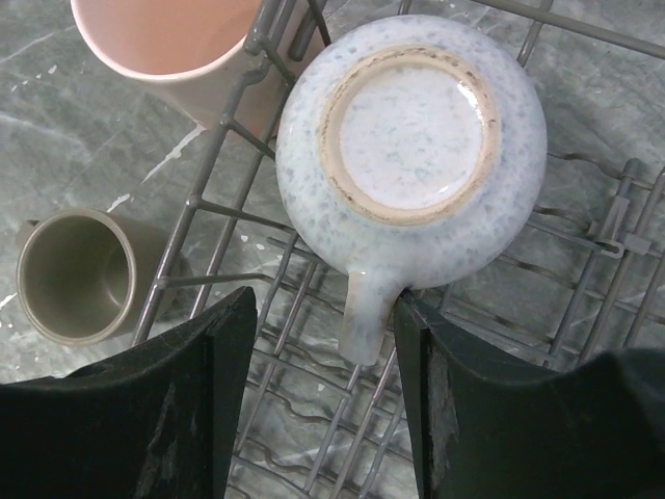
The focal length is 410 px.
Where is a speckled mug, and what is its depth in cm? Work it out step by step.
Position in the image: (411, 142)
Endpoints: (307, 242), (514, 62)
Span in pixels = √((514 - 307)² + (242 - 62)²) = 274 px
True span ≈ 8.7 cm
Distance from the camera = focal length · true span / span in pixels = 410 · 8.7 / 274 = 13.0 cm
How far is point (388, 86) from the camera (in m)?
0.121
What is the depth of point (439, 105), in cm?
11.8
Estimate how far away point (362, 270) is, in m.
0.134
